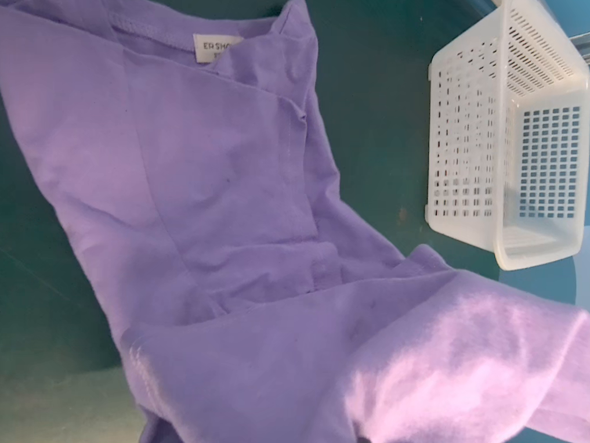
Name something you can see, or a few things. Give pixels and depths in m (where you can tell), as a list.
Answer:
- white perforated basket [504,133]
- shirt [179,164]: 0.254 m

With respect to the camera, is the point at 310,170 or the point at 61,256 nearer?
the point at 61,256

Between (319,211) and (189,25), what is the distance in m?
0.150

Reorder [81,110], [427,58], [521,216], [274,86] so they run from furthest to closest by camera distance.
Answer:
[521,216], [427,58], [274,86], [81,110]

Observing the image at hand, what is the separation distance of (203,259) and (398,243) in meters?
0.233

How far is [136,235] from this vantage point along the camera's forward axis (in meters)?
0.236

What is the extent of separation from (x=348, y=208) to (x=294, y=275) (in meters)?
0.075

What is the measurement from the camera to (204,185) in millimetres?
263

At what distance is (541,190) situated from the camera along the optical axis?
56.1 centimetres

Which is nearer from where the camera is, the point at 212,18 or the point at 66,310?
the point at 66,310

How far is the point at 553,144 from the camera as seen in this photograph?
1.796 feet

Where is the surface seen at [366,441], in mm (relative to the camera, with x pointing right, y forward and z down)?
(17, 90, 48)

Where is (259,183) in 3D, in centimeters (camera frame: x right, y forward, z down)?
(-2.3, 28.5, -2.5)

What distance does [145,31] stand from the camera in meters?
0.240

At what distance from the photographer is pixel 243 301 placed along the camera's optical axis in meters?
0.256

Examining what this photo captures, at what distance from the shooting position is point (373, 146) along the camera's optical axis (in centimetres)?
38.0

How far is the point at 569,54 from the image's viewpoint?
18.05 inches

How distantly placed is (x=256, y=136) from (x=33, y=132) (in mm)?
126
